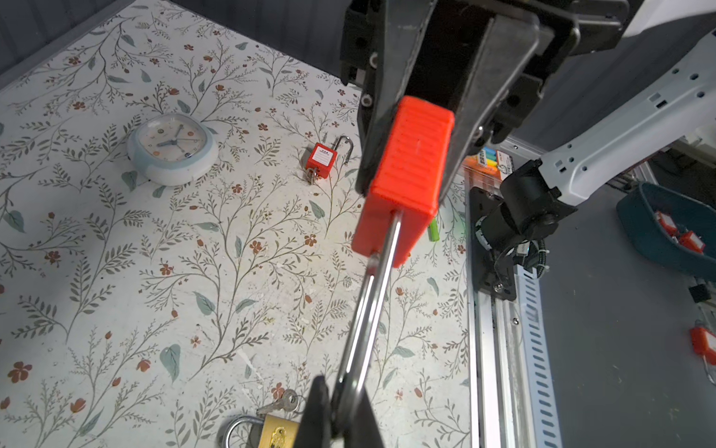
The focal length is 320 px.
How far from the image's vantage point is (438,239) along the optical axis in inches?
20.71

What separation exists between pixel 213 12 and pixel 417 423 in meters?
0.806

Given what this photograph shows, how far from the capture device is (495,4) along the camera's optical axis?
0.132m

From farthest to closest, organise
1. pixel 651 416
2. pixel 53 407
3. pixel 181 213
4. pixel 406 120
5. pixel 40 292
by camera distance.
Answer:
pixel 651 416, pixel 181 213, pixel 40 292, pixel 53 407, pixel 406 120

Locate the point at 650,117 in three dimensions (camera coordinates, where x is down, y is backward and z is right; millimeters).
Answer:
(-108, -362, 312)

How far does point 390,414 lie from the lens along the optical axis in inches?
14.67

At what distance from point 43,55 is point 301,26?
44.6 cm

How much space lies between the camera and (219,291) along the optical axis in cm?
36.8

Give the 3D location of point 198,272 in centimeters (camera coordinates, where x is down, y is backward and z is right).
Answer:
(5.4, -37.0, -19.2)

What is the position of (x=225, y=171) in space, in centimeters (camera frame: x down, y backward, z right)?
(-7.2, -44.9, -19.5)

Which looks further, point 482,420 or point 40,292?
point 482,420

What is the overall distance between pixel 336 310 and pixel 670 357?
22.80 inches

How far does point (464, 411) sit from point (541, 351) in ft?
0.540

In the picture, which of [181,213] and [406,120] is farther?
[181,213]

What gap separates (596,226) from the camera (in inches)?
27.44

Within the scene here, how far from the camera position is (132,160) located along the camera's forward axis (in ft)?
1.261

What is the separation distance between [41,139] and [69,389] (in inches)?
11.76

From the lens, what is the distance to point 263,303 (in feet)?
1.249

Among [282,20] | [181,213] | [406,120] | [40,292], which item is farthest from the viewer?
[282,20]

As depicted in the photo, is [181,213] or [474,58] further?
[181,213]

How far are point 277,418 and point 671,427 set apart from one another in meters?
0.571

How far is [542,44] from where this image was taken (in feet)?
0.474

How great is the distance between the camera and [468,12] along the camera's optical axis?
131mm
